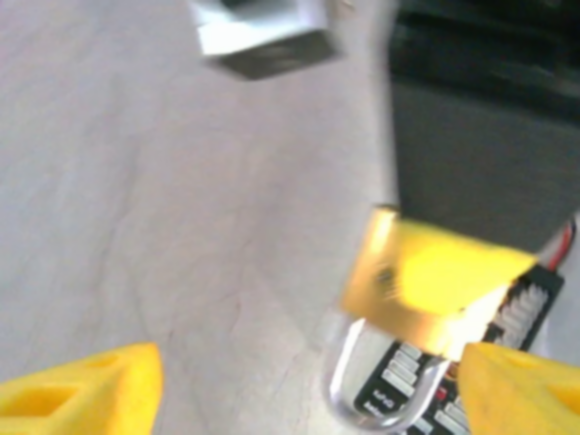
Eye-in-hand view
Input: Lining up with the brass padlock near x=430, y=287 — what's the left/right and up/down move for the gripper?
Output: 34 mm to the right and 7 mm up
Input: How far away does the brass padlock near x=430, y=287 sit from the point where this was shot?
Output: approximately 109 mm
